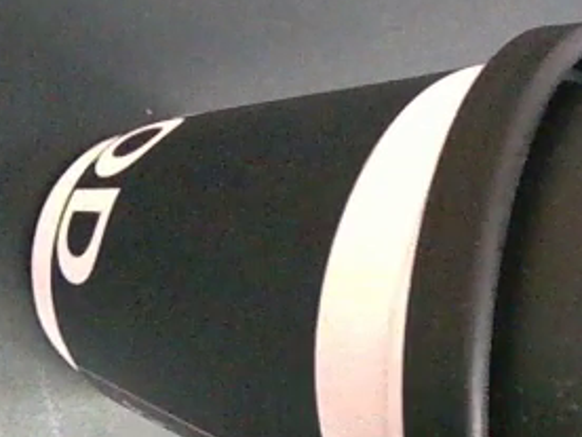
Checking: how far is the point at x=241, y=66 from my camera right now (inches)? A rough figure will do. 8 inches.
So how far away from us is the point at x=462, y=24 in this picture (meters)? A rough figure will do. 0.28 meters.
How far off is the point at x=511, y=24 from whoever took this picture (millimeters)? 297 millimeters.
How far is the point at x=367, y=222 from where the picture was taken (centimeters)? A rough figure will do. 10 centimeters.
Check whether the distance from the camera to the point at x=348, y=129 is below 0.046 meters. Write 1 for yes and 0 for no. 0
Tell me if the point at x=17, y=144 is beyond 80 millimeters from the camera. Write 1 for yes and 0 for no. 1
